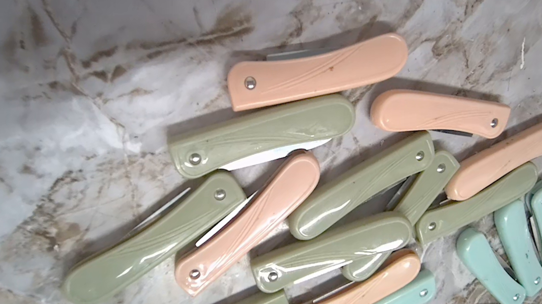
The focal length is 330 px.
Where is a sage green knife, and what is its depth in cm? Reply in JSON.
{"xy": [266, 134], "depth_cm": 16.8}
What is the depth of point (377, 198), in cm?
20.9
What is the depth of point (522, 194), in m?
0.234
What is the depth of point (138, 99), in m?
0.156
